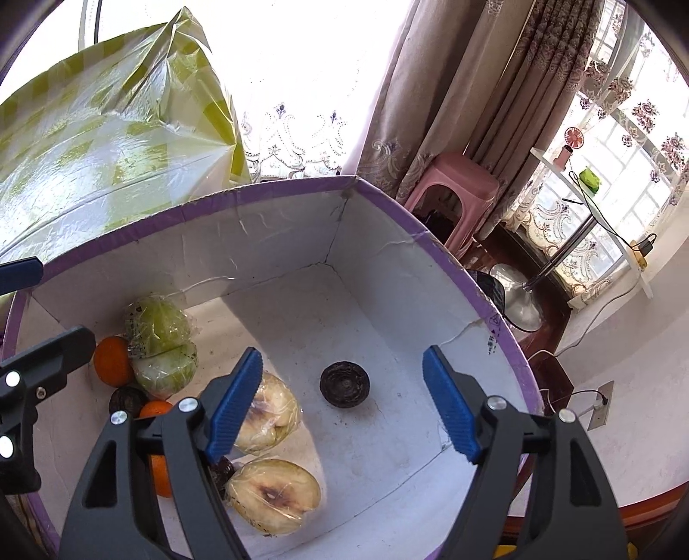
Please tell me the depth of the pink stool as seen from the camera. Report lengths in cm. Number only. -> 88.3
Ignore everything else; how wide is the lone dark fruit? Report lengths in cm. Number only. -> 4.0
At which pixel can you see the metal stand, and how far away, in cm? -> [517, 297], 119.0 centimeters
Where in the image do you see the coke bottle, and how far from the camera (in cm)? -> not visible
